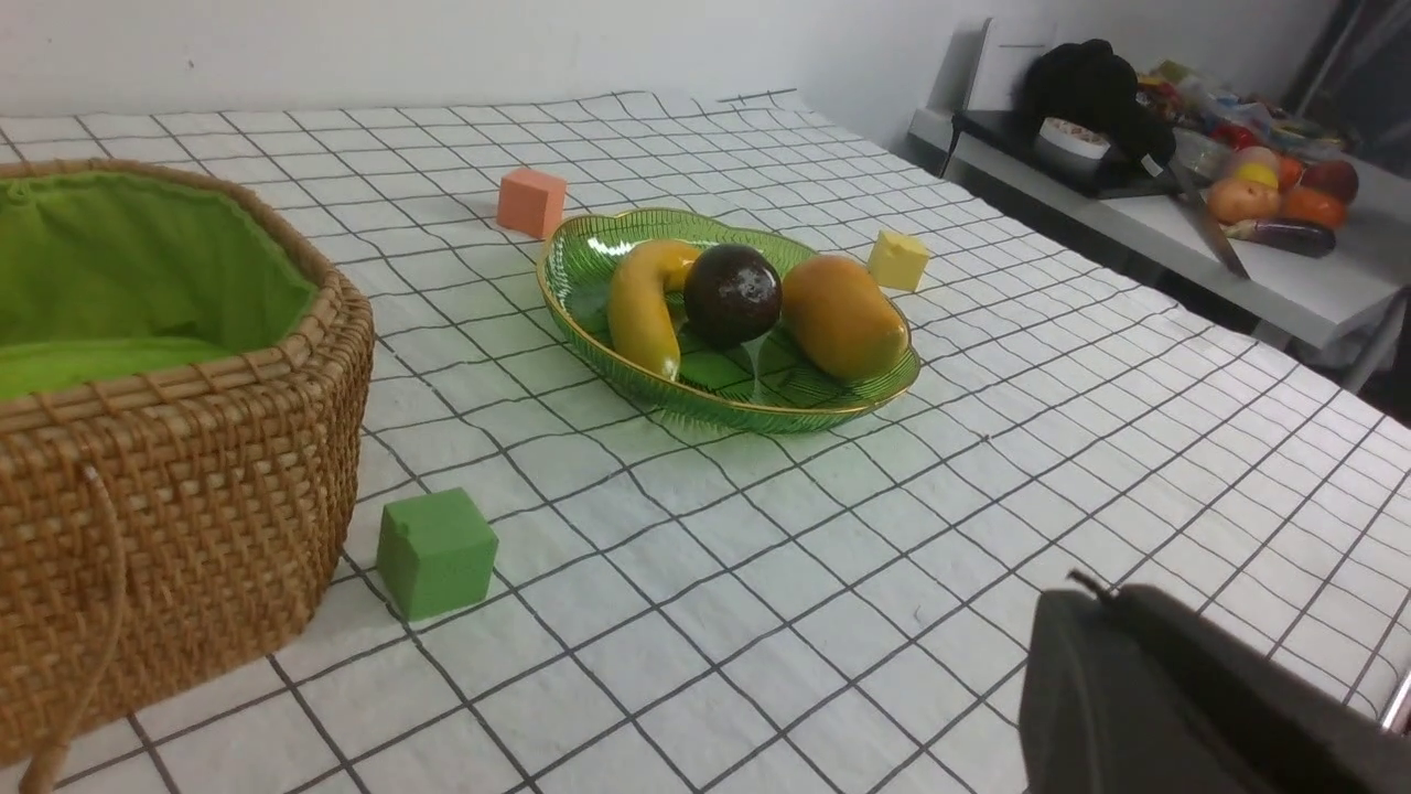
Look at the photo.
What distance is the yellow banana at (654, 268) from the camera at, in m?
0.647
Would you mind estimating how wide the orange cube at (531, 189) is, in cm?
4.6
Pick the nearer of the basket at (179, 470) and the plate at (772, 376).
basket
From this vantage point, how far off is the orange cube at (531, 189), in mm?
730
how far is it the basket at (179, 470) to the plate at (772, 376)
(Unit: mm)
396
